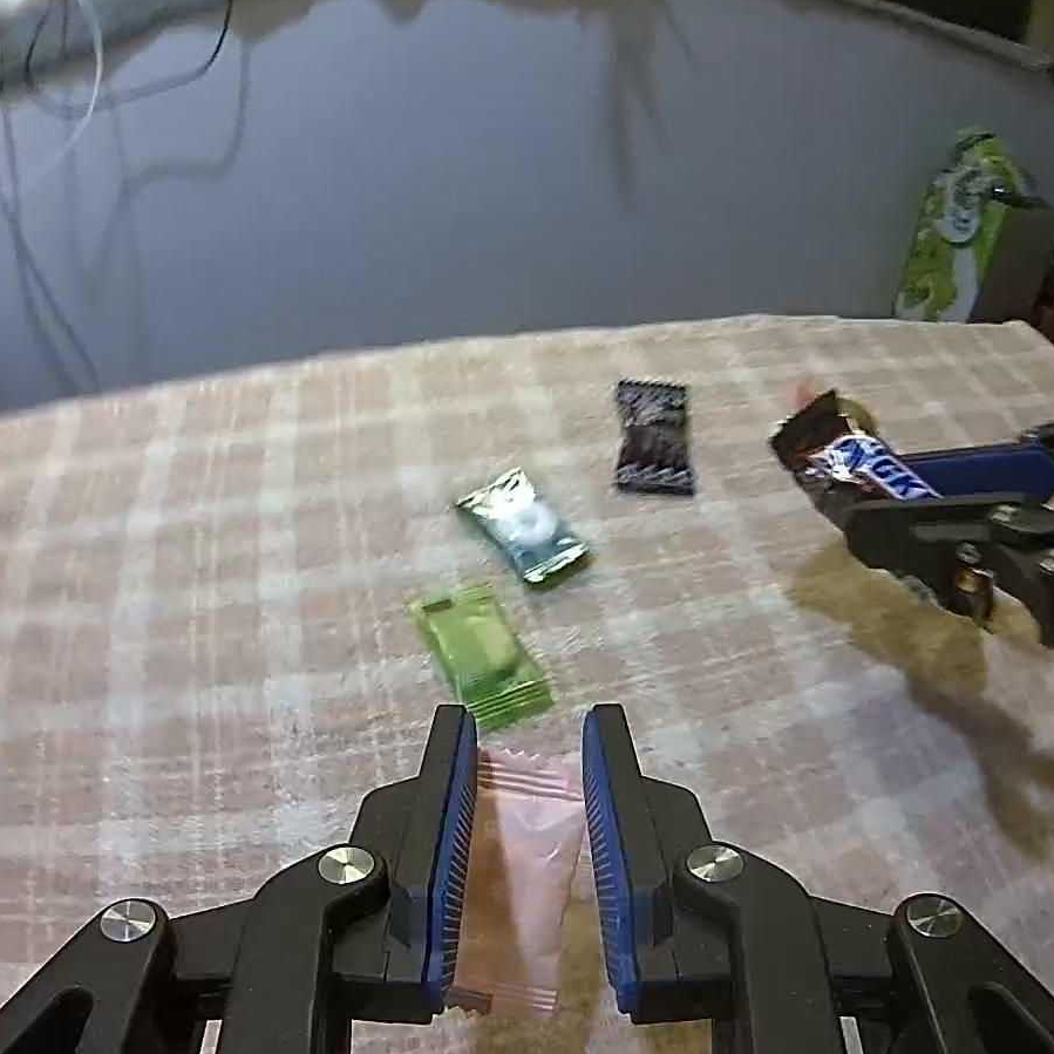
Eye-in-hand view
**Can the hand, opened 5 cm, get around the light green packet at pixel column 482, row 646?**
yes

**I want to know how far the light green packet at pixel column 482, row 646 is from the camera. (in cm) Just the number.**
20

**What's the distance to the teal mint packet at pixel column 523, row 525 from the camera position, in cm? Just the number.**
23

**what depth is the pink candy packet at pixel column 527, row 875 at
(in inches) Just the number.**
4

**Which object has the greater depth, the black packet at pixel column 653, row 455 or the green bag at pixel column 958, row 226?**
green bag

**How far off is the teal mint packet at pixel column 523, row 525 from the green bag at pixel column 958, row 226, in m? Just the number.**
0.81

